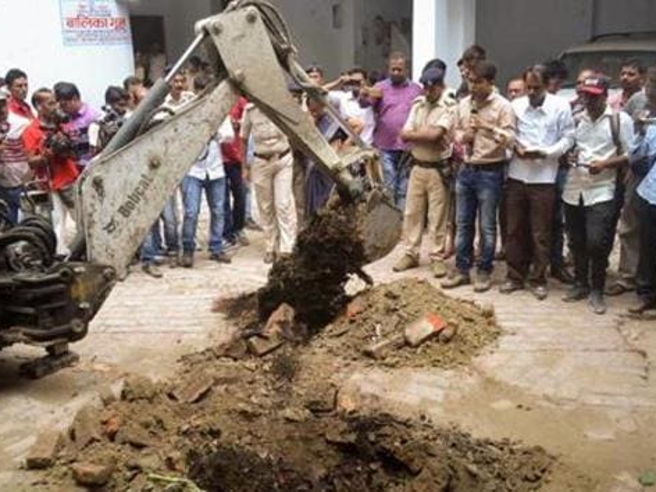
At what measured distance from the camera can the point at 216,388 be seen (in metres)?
5.20

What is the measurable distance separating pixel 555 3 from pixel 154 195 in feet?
45.8

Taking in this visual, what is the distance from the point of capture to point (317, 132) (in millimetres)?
5597

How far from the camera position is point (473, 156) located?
7.35m

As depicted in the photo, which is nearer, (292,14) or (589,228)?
(589,228)

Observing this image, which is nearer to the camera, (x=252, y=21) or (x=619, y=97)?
(x=252, y=21)

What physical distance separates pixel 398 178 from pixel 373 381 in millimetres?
4042

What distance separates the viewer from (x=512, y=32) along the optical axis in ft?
56.3

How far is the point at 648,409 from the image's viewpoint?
5.05 metres

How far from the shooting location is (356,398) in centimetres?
505

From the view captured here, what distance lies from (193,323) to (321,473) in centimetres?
312

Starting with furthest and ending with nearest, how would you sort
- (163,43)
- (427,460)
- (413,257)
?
(163,43), (413,257), (427,460)

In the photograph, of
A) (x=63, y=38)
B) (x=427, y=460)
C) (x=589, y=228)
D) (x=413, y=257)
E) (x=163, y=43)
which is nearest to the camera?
(x=427, y=460)

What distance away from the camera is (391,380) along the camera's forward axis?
549cm

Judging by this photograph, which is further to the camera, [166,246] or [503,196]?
[166,246]

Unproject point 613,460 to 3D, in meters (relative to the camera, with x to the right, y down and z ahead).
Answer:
(1.63, 1.23, 4.43)

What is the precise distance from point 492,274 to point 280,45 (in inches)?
149

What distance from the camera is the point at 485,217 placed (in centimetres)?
748

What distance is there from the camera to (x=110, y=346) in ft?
21.0

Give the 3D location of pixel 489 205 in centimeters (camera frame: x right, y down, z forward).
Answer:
(155, -39, 742)

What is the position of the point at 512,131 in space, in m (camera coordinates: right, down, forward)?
(1.70, -1.06, 7.14)

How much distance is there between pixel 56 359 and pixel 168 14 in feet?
35.5

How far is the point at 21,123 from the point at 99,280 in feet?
13.2
